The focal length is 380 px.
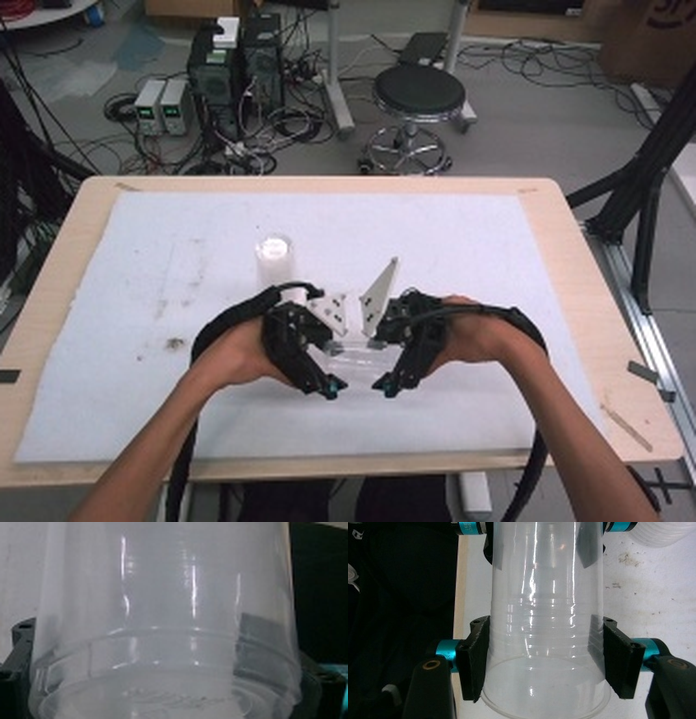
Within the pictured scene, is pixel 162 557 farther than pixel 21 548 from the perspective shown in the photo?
No

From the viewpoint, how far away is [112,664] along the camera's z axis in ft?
0.236

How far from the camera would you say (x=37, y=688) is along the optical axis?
78mm

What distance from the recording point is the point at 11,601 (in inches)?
7.04

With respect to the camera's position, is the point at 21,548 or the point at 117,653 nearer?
the point at 117,653

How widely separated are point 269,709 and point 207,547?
0.121 ft

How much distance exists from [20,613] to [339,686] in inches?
5.75

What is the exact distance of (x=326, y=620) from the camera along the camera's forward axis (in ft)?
1.164

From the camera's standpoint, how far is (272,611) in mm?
84

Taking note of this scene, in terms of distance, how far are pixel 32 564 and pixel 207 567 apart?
135mm

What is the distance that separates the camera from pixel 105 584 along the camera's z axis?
0.076 m

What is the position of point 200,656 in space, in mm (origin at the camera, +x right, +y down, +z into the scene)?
(5, 7, 74)

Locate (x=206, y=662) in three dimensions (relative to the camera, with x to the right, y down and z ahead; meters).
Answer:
(0.006, 0.008, 0.074)

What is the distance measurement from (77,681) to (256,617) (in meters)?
0.039

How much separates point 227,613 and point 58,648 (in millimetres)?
35

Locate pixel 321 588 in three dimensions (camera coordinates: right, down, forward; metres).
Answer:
(0.131, -0.028, 0.370)

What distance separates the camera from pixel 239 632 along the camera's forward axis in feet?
0.257

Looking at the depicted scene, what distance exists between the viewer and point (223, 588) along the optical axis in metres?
0.080

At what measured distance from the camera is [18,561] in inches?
7.32

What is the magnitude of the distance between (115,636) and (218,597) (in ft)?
0.072

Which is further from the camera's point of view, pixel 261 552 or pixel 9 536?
pixel 9 536
